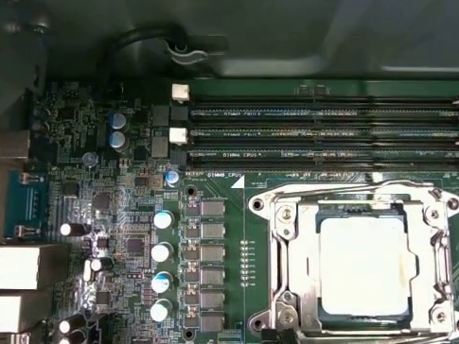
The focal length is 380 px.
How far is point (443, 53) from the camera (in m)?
0.165
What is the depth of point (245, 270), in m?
0.176
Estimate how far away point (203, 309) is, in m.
0.170
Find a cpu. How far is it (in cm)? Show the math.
Location: (365, 266)
Edge pixels: (367, 216), (367, 316)
Size in the image = 316 − 216 = 100 px
Actual size ≈ 4.4 cm
Distance from the camera = focal length × actual size / size in the image = 380 × 4.4 / 100 = 16.7 cm
